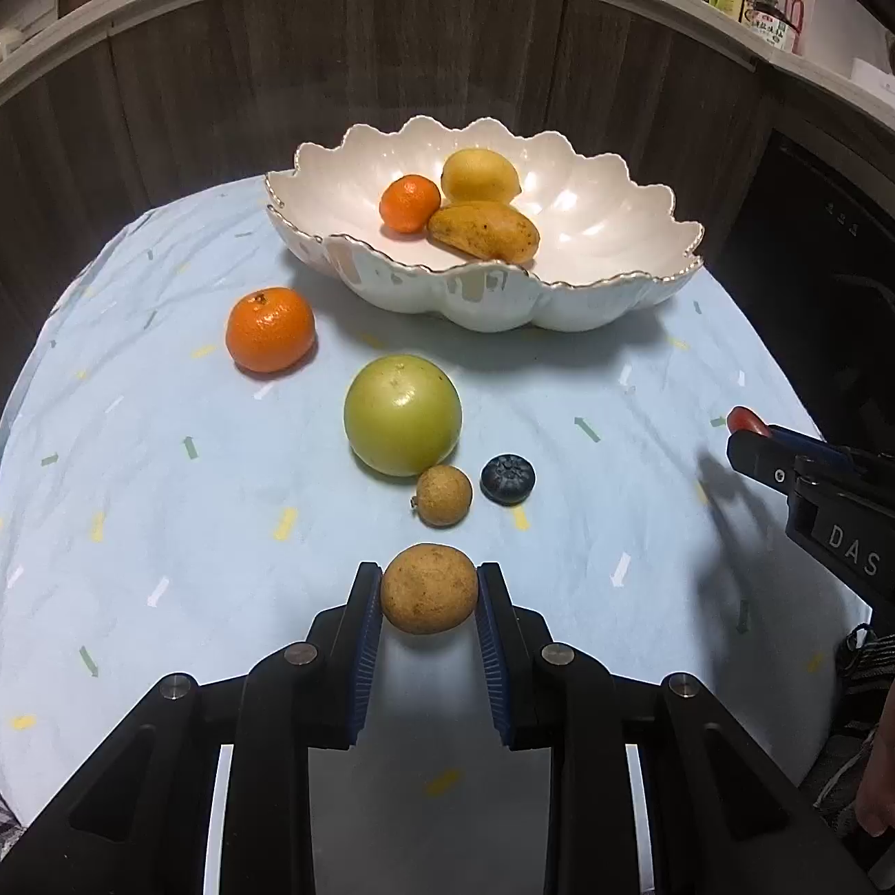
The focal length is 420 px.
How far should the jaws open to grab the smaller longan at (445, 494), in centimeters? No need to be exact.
2 cm
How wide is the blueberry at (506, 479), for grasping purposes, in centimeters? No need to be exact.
2 cm
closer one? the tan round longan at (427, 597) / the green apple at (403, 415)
the tan round longan
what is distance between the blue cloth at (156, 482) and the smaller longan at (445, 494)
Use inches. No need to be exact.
5 in
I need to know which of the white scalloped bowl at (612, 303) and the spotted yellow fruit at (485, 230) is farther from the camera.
the spotted yellow fruit
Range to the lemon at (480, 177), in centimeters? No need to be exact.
26 cm
